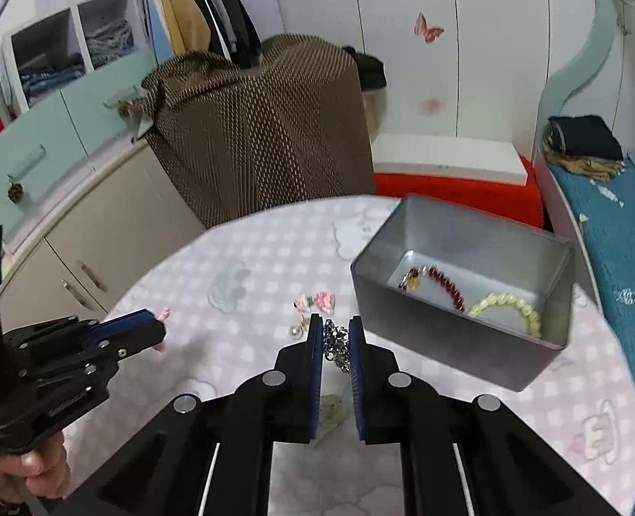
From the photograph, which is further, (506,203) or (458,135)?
(458,135)

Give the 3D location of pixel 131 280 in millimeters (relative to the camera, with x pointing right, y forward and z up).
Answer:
(-568, 748, -70)

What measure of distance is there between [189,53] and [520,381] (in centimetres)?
112.8

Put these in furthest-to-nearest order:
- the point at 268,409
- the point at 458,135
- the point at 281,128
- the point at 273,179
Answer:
the point at 458,135 > the point at 273,179 > the point at 281,128 > the point at 268,409

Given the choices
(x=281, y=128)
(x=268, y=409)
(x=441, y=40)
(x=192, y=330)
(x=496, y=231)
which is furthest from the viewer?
(x=441, y=40)

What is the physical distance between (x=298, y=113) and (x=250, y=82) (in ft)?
0.47

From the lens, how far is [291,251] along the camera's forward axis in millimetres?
309

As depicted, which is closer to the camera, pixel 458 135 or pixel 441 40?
pixel 441 40

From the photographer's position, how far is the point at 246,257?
31.8 cm

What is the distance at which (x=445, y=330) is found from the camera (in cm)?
15.7

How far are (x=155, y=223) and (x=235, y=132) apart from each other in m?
0.42

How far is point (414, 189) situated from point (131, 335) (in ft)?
3.38

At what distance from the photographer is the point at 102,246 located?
64.5 centimetres

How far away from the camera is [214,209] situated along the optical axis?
2.983 feet

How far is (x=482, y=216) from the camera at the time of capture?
190 millimetres

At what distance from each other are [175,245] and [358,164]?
26.59 inches

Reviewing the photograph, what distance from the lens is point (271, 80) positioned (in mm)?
544

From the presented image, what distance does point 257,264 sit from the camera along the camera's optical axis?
306mm

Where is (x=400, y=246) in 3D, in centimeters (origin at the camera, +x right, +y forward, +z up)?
(7.3, 24.7, 1.0)

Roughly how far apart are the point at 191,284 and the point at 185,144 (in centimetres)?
59.4

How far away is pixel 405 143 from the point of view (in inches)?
44.53

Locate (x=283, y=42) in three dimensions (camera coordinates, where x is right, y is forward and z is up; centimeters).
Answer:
(-14.6, 88.2, 82.4)

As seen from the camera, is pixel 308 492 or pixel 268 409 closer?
pixel 268 409
